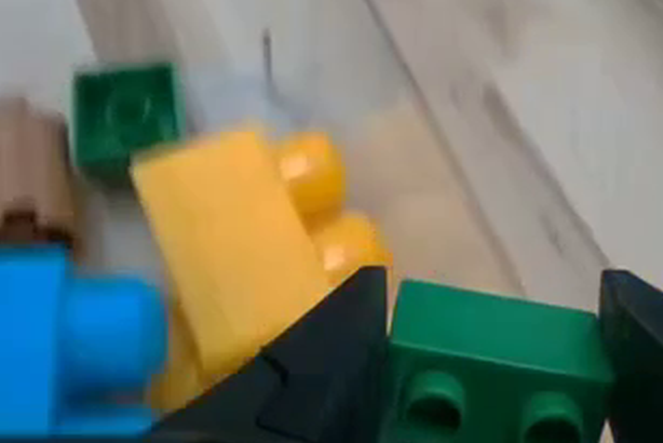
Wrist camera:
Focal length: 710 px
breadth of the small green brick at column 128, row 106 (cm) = 3.3
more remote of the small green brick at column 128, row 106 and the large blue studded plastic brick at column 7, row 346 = small green brick
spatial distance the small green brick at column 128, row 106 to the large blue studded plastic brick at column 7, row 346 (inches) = 3.5
